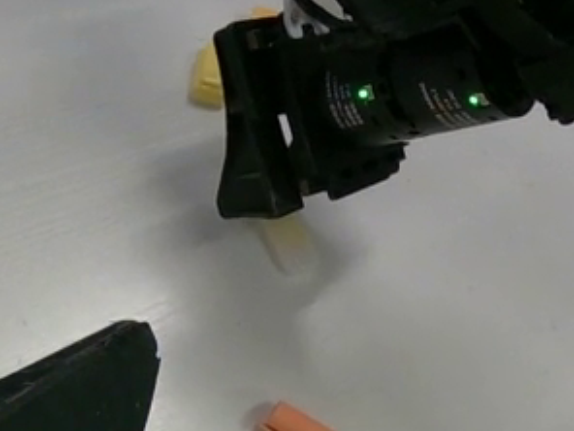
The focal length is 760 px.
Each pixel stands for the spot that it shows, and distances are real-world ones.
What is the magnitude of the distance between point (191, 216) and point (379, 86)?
166mm

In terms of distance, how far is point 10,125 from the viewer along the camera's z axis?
47.6 centimetres

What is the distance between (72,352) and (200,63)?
0.428m

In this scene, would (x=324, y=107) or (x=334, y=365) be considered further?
(x=334, y=365)

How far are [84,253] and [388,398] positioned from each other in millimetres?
192

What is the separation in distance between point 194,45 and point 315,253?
18.0cm

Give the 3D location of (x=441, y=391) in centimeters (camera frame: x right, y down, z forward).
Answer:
(9.4, 10.8, 45.3)

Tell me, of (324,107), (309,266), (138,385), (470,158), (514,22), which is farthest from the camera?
(470,158)

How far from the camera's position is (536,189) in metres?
0.579

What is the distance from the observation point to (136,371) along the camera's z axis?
5.77 inches

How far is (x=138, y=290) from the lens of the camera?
0.438m

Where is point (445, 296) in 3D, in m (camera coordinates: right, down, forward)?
(0.105, 0.054, 0.495)

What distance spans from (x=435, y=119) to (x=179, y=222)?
0.609 ft

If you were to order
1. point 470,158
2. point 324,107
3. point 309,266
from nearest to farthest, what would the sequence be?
point 324,107
point 309,266
point 470,158

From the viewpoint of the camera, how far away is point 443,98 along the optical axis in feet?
1.113

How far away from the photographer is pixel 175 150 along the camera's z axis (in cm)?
50.0

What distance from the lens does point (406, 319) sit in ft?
1.564

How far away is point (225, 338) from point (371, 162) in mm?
129

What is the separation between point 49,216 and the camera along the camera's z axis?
449 millimetres

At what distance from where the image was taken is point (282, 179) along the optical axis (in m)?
0.409

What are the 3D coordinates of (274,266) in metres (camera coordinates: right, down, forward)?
(-0.007, 0.032, 0.471)

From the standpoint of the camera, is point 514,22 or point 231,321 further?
point 231,321

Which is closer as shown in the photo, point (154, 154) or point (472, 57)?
point (472, 57)
